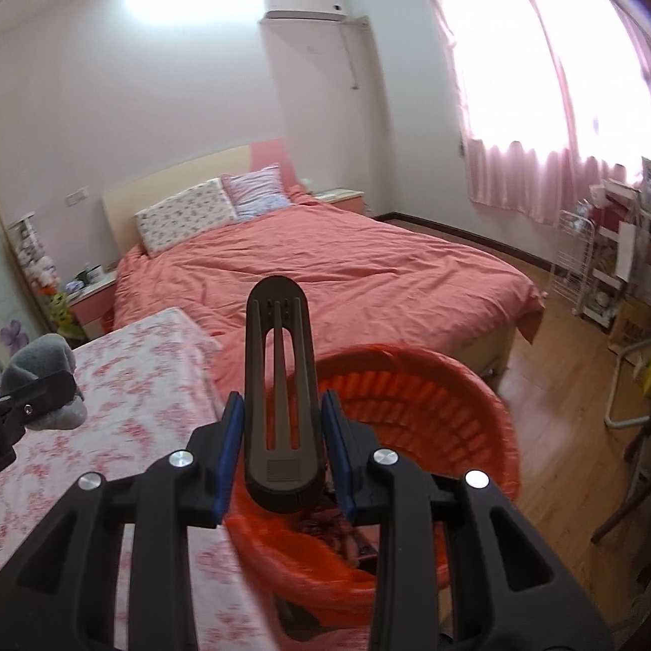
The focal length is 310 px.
Would you mind estimating how wide the dark slotted clip located at column 281, row 396 is in cm?
2.9

Please compare the orange basket located at column 461, row 401 and the dark slotted clip located at column 281, row 396 and say which is nearer to the camera.
dark slotted clip

